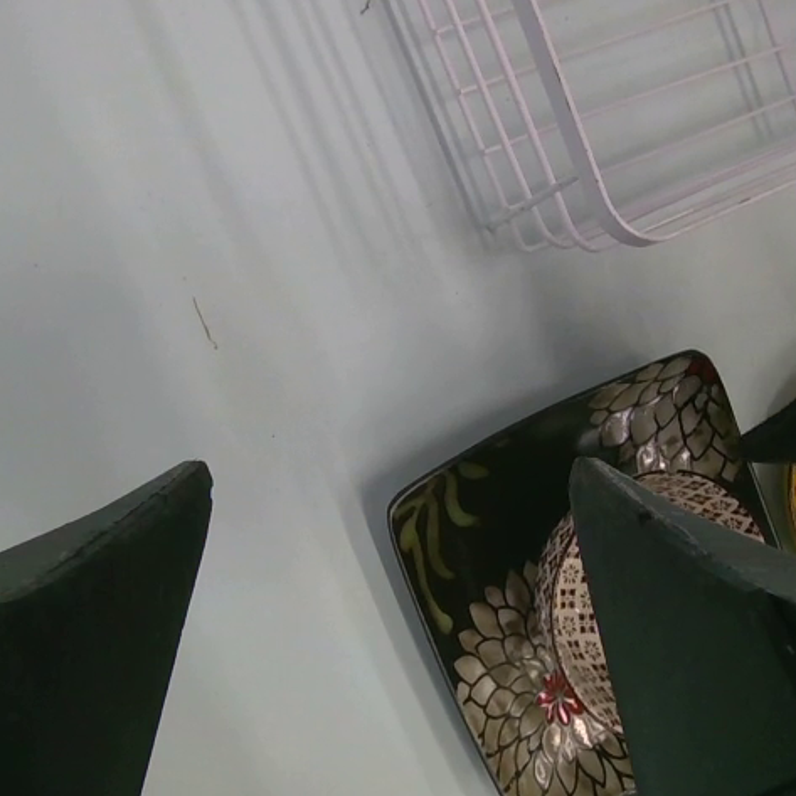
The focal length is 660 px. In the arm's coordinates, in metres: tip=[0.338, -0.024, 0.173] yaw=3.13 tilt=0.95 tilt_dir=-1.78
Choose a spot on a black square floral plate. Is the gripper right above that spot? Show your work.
Black square floral plate: pixel (470, 527)
Spot straight below the gripper: (303, 452)
Gap right in the image ~ 0.079 m
Gap up in the image ~ -0.037 m
Image right, in the arm's axes = (cos(yaw), sin(yaw)) = (cos(3.13), sin(3.13)) = (-1.000, 0.012)
Image up, in the arm's axes = (-sin(yaw), cos(yaw)) = (-0.012, -1.000)
Move = gap right * image right + gap up * image up = 0.079 * (-1.000, 0.012) + (-0.037) * (-0.012, -1.000) = (-0.079, 0.038) m
Goal = tip + move = (0.338, -0.024) + (-0.079, 0.038) = (0.259, 0.014) m
Distance to move = sqrt((-0.079)**2 + 0.038**2) = 0.088 m
Lined up (within 0.02 m)? 0.088 >= 0.02, so no
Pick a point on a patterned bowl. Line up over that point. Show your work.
Patterned bowl: pixel (564, 603)
Spot straight below the gripper: (303, 452)
Gap right in the image ~ 0.098 m
Gap up in the image ~ -0.061 m
Image right, in the arm's axes = (cos(yaw), sin(yaw)) = (cos(3.13), sin(3.13)) = (-1.000, 0.012)
Image up, in the arm's axes = (-sin(yaw), cos(yaw)) = (-0.012, -1.000)
Move = gap right * image right + gap up * image up = 0.098 * (-1.000, 0.012) + (-0.061) * (-0.012, -1.000) = (-0.097, 0.062) m
Goal = tip + move = (0.338, -0.024) + (-0.097, 0.062) = (0.241, 0.038) m
Distance to move = sqrt((-0.097)**2 + 0.062**2) = 0.115 m
Lined up to begin with (within 0.02 m)? 0.115 >= 0.02, so no
